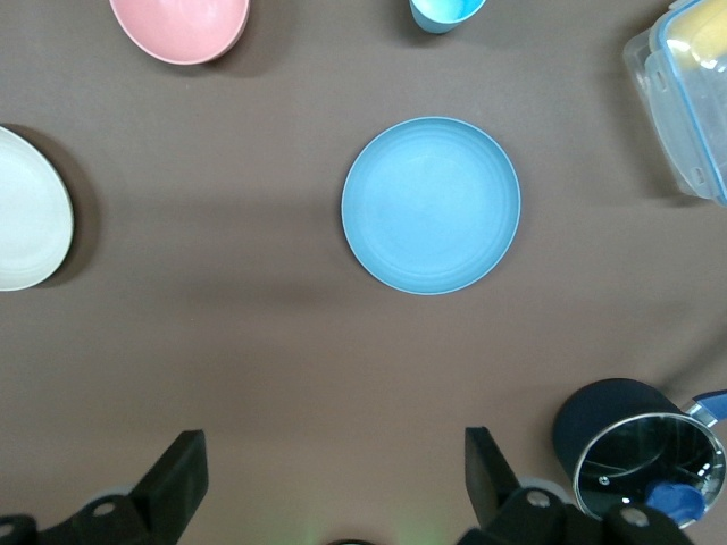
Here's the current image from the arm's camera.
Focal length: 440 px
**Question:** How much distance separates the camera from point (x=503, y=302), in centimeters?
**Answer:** 54.3 centimeters

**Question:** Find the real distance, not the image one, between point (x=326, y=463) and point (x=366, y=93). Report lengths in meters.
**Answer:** 0.485 meters

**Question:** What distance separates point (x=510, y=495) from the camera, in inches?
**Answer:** 4.3 inches

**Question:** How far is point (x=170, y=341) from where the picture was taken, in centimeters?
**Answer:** 56.9 centimeters

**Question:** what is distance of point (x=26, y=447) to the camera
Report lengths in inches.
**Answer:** 24.4 inches

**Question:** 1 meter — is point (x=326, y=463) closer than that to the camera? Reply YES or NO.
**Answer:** YES

